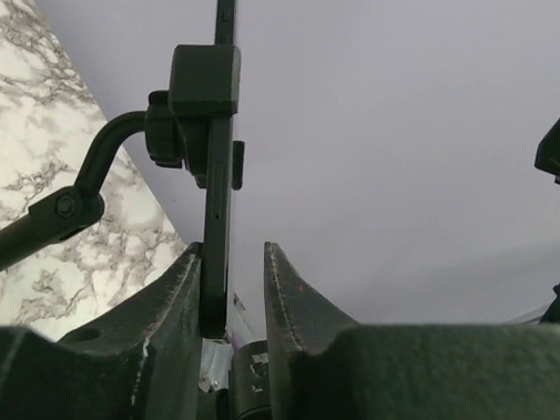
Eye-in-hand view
From the camera's viewpoint, the closer of the point at (368, 108) and the point at (429, 331) is the point at (429, 331).
From the camera's viewpoint, the closer of the point at (206, 69) and the point at (72, 303) is the point at (206, 69).
From the camera's viewpoint, the closer of the point at (497, 385) and the point at (225, 188) is the point at (497, 385).
The 3D distance between the point at (225, 188) and the point at (368, 108) comes to 0.506 m.
By my estimate, the point at (135, 131) is 0.187 m from the camera.
A straight line from the point at (72, 303) to the point at (429, 331) would be 0.391 m long.
Measured point to point, the point at (135, 131) and the point at (206, 69) are 0.063 m apart.
